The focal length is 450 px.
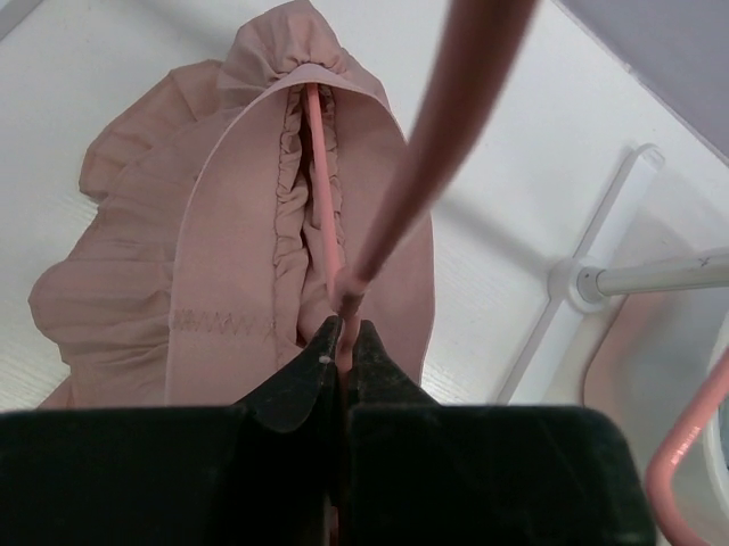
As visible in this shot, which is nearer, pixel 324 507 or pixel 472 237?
pixel 324 507

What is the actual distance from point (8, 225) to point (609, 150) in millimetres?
557

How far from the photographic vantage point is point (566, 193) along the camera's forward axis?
463 millimetres

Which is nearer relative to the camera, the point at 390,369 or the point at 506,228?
the point at 390,369

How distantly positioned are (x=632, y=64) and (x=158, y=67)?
506 mm

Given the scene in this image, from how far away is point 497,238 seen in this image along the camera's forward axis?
43.0cm

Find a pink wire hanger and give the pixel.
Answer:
[322,182]

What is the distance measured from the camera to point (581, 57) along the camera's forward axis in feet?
1.601

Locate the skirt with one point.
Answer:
(216, 273)

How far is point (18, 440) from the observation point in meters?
0.032

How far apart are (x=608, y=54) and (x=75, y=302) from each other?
0.582 m

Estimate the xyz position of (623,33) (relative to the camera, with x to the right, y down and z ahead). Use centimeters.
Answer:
(28.3, -27.2, 48.7)

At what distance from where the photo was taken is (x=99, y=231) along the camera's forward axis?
11.61 inches

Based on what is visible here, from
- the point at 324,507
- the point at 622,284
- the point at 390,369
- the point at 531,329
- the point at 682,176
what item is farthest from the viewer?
the point at 682,176

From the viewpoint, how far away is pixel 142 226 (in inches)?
11.24

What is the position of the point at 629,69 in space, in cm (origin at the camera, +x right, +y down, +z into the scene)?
(30.5, -24.5, 51.4)

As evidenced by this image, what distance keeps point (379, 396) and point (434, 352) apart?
0.322 m

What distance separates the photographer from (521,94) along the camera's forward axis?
0.457m

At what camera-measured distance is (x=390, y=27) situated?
1.358 feet
